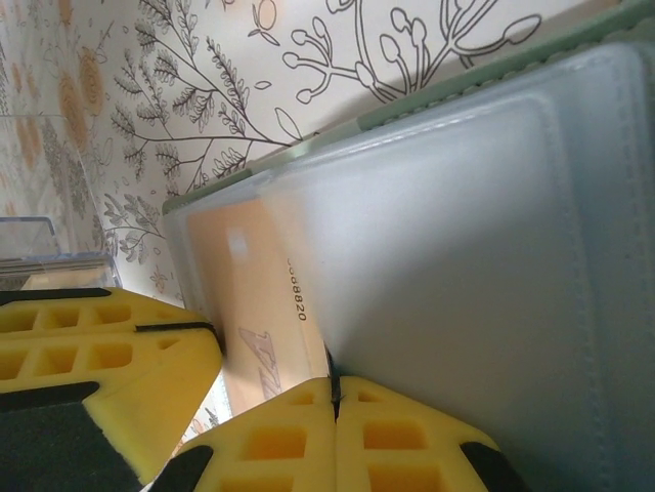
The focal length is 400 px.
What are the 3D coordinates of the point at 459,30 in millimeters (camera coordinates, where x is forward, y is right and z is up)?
(64, 21, 35)

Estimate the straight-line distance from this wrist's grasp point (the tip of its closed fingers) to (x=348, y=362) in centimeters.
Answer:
0.9

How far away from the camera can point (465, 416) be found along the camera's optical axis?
74 mm

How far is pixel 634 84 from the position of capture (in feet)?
0.157

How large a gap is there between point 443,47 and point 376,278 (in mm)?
43

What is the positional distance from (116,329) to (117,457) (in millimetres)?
34

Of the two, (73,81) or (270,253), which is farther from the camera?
(73,81)

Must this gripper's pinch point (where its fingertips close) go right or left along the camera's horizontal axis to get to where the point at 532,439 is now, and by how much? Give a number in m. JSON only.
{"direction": "right", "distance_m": 0.033}

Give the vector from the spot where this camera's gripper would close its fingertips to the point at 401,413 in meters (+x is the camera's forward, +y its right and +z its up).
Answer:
(-0.021, 0.012, 0.005)

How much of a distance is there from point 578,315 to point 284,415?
5.1cm

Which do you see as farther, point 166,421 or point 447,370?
point 166,421

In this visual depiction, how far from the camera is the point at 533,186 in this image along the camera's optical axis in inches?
2.24

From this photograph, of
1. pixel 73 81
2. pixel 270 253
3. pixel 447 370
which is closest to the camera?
pixel 447 370

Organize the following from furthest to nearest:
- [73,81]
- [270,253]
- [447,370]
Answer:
[73,81]
[270,253]
[447,370]

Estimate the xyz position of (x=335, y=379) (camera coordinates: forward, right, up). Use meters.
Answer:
(0.089, 0.001, -0.030)

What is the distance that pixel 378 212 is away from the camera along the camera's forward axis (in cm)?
7.7

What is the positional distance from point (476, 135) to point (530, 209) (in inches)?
0.54

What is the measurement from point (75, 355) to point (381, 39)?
10.6cm

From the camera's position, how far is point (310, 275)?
0.315 ft

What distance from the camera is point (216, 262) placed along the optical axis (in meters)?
0.132

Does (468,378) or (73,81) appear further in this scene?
(73,81)

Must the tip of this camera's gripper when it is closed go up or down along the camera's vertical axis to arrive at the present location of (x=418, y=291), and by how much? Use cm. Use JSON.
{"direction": "up", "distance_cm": 2.7}

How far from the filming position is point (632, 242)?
52 mm

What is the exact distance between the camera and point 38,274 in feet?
0.659

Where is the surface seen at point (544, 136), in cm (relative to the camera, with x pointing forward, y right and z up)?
(5.4, 2.9, 1.5)

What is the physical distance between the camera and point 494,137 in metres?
0.059
